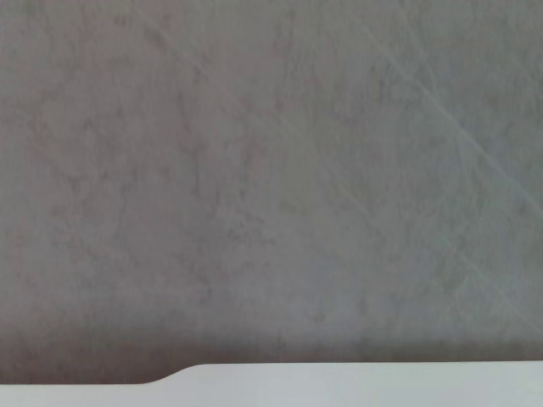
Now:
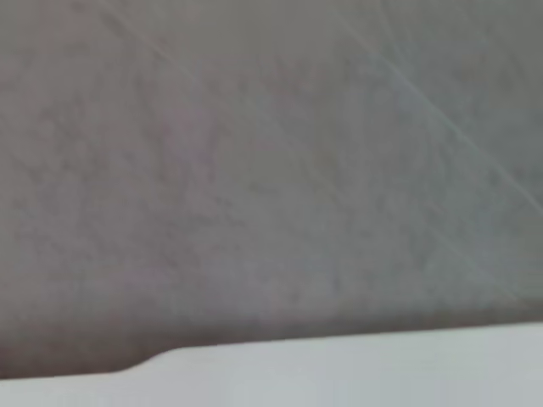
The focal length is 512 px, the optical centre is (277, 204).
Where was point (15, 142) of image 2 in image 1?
[55, 150]
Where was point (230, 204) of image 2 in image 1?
[259, 221]
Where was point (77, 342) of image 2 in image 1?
[99, 350]
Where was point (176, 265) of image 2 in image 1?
[202, 279]
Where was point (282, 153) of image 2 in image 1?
[313, 173]
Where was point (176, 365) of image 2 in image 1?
[196, 378]
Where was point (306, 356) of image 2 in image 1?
[327, 377]
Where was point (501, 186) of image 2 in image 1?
[531, 216]
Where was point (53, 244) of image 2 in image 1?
[83, 251]
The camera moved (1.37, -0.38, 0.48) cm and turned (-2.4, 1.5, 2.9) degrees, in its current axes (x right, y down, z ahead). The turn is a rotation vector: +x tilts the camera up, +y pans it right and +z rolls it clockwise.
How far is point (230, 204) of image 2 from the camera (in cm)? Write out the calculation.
In image 1: (259, 221)
Lens distortion: small
Corrected for the turn = (259, 221) rotated by (2.4, -1.5, -2.9) degrees = (246, 201)
Shift in x = 246 - 230 = 16 px
Pixels from centre = 246 - 277 = -31 px
Depth = (focal length * move right - pixels from centre * move ahead) / shift = (512 * 1.37 - (-31) * 0.48) / 16 = (701.44 - (-14.88)) / 16 = 716.32 / 16 = 44.8 cm
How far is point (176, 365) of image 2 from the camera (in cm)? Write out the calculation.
In image 1: (196, 378)
Lens distortion: small
Corrected for the turn = (196, 378) rotated by (2.4, -1.5, -2.9) degrees = (192, 359)
Shift in x = 192 - 176 = 16 px
Pixels from centre = 192 - 277 = -85 px
Depth = (focal length * move right - pixels from centre * move ahead) / shift = (512 * 1.37 - (-85) * 0.48) / 16 = (701.44 - (-40.8)) / 16 = 742.24 / 16 = 46.4 cm
